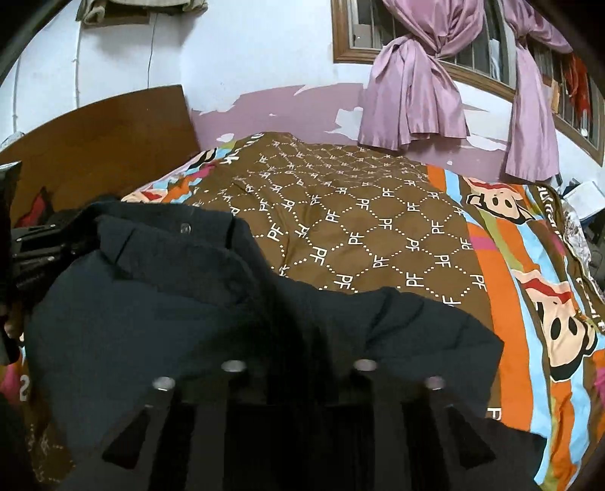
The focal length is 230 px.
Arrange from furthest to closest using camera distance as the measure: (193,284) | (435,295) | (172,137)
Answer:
1. (172,137)
2. (435,295)
3. (193,284)

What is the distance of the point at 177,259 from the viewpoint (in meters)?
0.176

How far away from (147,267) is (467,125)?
1220 millimetres

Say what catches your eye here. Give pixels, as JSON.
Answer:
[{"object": "wooden headboard", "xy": [94, 143]}]

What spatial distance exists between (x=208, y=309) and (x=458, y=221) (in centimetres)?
45.5

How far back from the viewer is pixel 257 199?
1.586 ft

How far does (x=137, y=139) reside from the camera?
2.575ft

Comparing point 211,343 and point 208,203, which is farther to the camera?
point 208,203

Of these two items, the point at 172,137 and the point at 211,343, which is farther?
the point at 172,137

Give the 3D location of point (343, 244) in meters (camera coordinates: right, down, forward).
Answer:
(0.079, -0.033, 0.404)

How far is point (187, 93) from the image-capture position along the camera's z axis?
3.320ft

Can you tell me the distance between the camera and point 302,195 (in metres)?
0.509

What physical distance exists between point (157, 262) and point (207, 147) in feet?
4.485

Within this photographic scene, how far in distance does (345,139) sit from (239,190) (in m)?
0.734

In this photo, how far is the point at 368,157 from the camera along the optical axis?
0.822 meters

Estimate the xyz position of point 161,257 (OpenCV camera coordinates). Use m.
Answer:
(-0.119, -0.005, 0.175)

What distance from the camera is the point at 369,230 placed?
417mm

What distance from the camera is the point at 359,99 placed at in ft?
2.777
